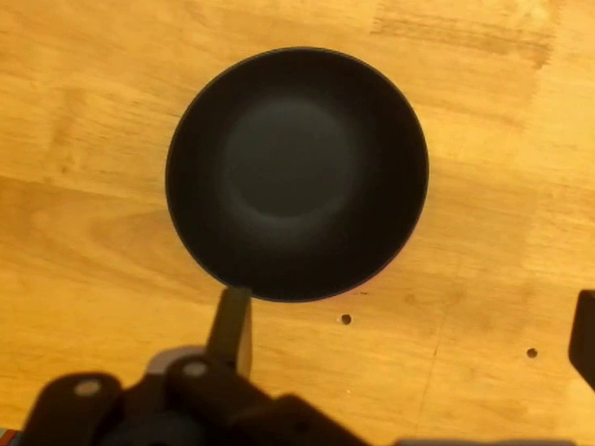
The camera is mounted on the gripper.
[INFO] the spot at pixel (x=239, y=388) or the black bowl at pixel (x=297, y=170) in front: the spot at pixel (x=239, y=388)
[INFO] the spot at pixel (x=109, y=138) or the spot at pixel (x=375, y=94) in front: the spot at pixel (x=375, y=94)
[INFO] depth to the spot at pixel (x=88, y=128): 18.3 in
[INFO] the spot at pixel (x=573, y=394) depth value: 19.9 in
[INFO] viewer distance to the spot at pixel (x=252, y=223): 18.5 in
